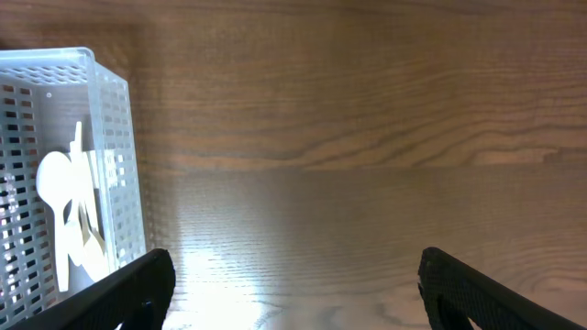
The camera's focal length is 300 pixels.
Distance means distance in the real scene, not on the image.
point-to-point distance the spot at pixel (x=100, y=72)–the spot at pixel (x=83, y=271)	241 mm
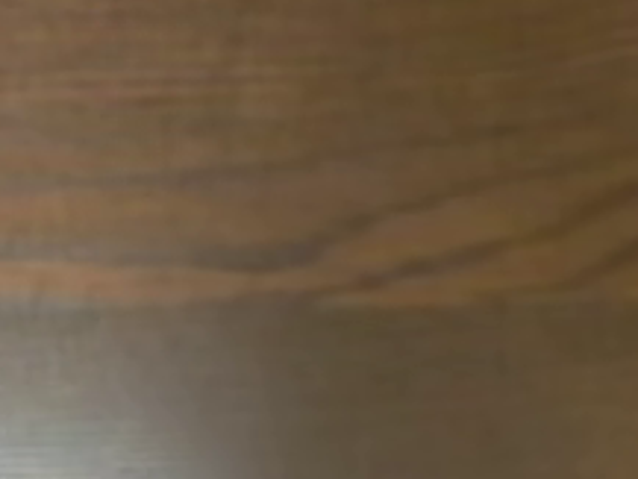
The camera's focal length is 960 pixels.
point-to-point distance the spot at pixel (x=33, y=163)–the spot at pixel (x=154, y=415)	105 mm
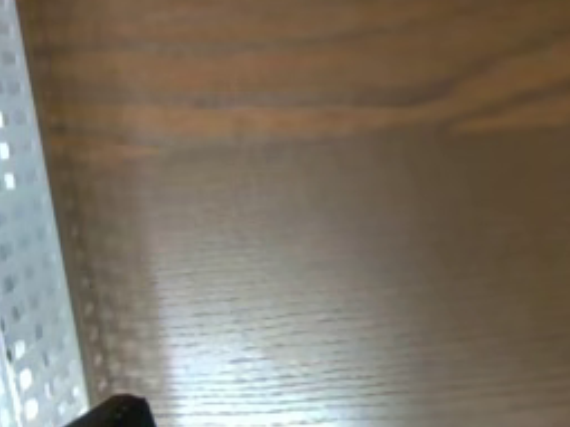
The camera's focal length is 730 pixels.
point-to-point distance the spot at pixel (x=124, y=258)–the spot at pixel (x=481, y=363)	191 mm
